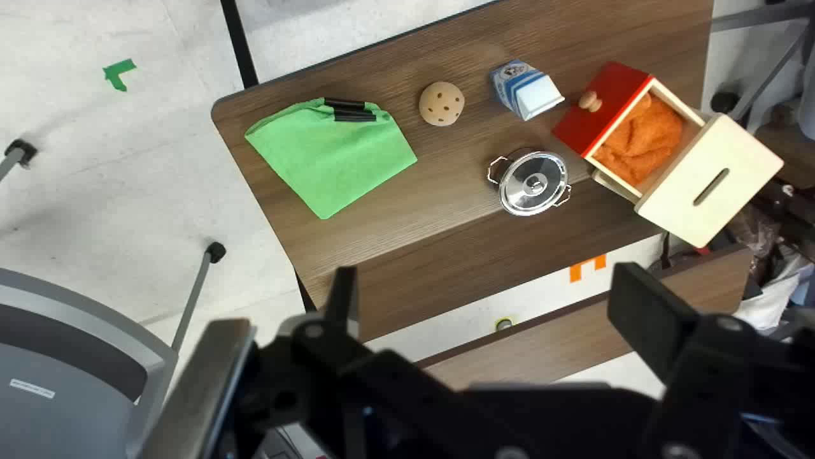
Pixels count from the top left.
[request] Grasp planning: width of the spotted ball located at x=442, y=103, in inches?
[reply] approx. 2.0 inches
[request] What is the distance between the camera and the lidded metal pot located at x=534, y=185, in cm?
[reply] approx. 62.6 centimetres
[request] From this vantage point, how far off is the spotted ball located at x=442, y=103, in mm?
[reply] approx. 508 millimetres
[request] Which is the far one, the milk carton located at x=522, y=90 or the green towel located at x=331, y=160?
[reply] the green towel
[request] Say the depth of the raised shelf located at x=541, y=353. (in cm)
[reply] approx. 83.3 centimetres
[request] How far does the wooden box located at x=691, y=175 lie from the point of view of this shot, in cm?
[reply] approx. 57.6 centimetres
